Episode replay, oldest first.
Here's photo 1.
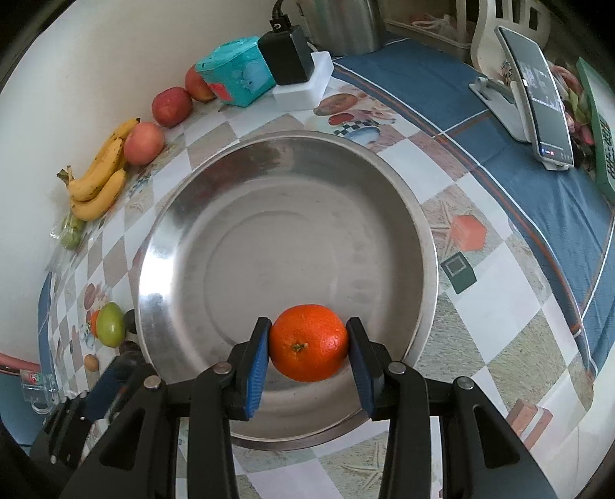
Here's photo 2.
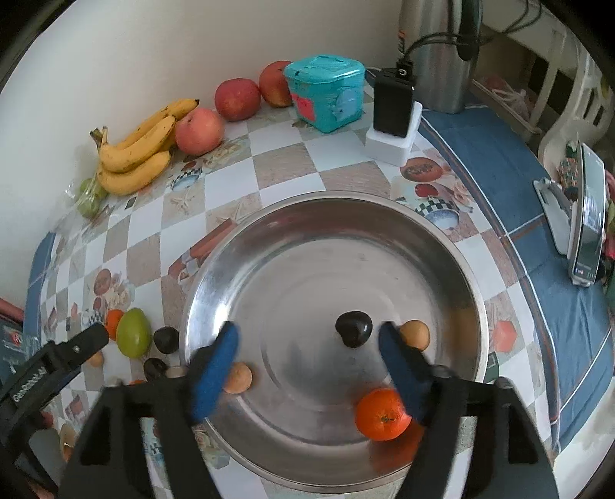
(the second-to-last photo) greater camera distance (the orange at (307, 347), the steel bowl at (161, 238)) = The steel bowl.
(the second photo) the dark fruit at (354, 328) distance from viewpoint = 15.9 cm.
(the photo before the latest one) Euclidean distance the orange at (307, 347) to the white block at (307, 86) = 24.7 cm.
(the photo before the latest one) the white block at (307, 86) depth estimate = 19.9 cm.
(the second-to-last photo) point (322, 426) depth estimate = 10.8 cm.
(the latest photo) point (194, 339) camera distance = 16.8 cm.
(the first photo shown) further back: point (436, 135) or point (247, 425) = Point (436, 135).
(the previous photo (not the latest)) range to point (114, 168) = 27.4 cm.
